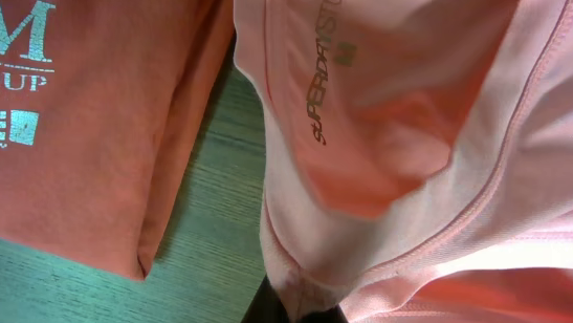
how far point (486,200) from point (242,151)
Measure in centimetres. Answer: Estimated: 11.0 cm.
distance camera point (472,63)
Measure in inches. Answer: Maybe 5.4 in.
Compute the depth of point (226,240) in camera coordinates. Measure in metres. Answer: The depth is 0.187 m.
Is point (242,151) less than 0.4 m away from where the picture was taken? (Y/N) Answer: Y
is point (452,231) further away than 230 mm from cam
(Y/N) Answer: N
